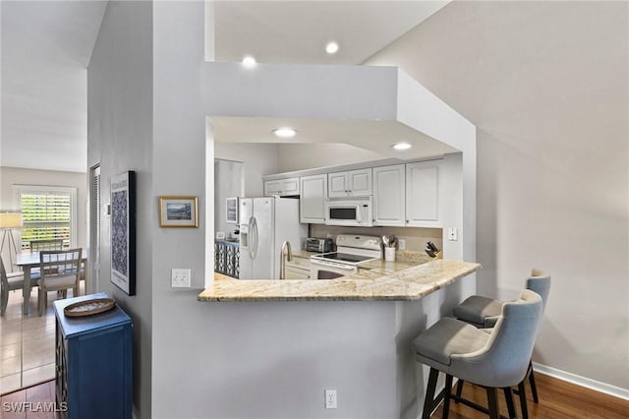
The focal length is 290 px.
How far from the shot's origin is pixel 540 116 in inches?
103

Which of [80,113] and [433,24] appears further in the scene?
[80,113]

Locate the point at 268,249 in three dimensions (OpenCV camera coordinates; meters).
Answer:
(-0.70, 0.61, 4.45)

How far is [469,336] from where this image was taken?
1.79 meters

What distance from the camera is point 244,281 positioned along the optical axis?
1942mm

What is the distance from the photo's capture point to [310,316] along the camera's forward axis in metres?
1.74

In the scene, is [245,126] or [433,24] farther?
[433,24]

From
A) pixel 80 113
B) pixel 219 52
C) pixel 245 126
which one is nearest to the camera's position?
pixel 245 126

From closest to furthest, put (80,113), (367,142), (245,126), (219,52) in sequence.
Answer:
(245,126) → (367,142) → (219,52) → (80,113)

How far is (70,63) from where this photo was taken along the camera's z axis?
10.0 ft

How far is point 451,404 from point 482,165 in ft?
7.15

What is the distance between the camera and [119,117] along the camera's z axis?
2.23 meters

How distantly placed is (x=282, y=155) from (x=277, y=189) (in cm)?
82

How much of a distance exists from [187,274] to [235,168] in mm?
3930

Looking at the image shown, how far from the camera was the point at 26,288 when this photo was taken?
4.32 metres

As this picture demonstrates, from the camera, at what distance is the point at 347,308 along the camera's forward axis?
5.74 ft

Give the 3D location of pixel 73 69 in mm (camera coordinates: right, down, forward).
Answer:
(-2625, -1524, 3174)

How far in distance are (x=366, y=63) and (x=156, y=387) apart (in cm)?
426

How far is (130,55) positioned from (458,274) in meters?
2.80

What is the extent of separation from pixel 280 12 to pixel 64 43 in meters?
2.06

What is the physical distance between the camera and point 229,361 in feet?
5.68

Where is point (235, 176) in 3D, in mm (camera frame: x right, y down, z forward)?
(-1481, -616, 5461)

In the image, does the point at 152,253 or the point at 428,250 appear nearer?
the point at 152,253
